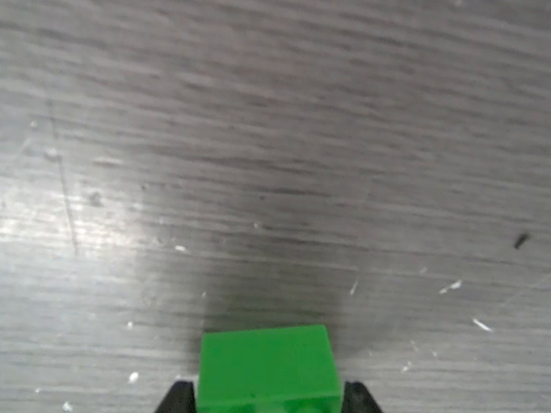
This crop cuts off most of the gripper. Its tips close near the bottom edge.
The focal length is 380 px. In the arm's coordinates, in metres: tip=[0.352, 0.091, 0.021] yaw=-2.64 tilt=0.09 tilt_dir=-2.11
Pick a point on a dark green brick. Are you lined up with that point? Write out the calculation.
Dark green brick: at (269, 399)
Spot straight below the gripper: (282, 400)
Error right in the picture ≈ -0.003 m
Error up in the picture ≈ 0.009 m
Picture right, in the arm's axes = (cos(yaw), sin(yaw)) = (cos(-2.64), sin(-2.64)) = (-0.877, -0.481)
Picture up, in the arm's axes = (-sin(yaw), cos(yaw)) = (0.481, -0.877)
Move = error right × picture right + error up × picture up = -0.003 × (-0.877, -0.481) + 0.009 × (0.481, -0.877) = (0.007, -0.006) m
Goal = tip + move = (0.352, 0.091) + (0.007, -0.006) = (0.359, 0.085) m
Length of the move = √(0.007² + (-0.006)²) = 0.009 m
Lined up (within 0.02 m)? 0.009 < 0.02, so yes
